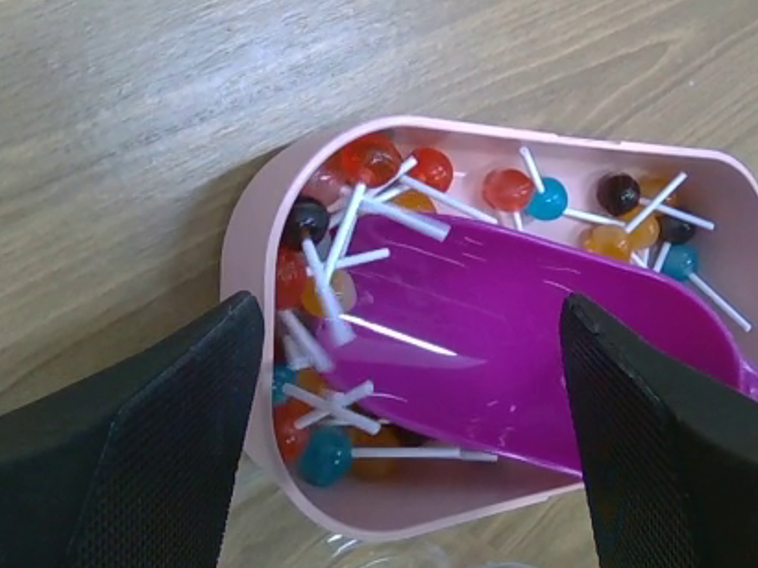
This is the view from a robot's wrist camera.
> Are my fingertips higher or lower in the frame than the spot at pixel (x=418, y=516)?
higher
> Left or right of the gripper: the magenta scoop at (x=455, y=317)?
right
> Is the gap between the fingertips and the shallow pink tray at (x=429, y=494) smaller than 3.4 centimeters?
no
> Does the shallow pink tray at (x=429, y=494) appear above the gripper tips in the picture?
no
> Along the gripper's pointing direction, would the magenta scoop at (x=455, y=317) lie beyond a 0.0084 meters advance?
yes
